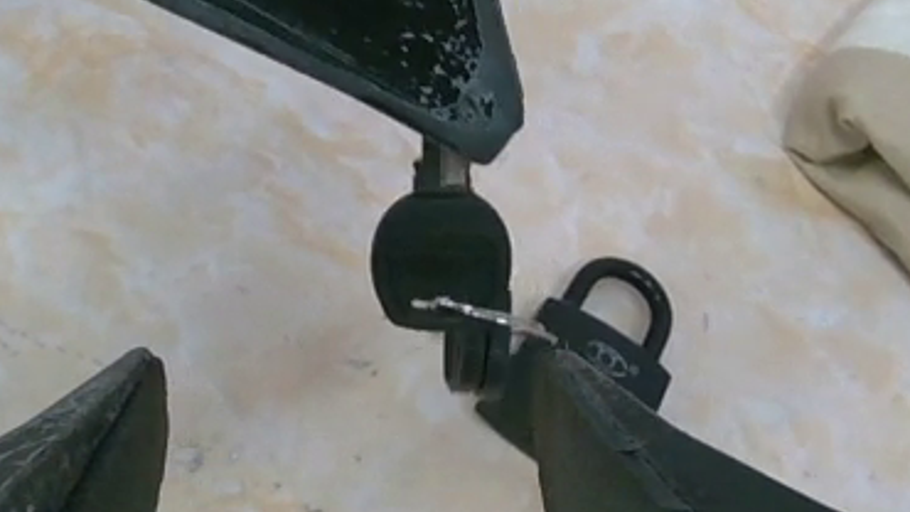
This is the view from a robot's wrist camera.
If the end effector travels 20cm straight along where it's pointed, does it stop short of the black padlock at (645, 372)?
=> No
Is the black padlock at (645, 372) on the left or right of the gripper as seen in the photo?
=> Right
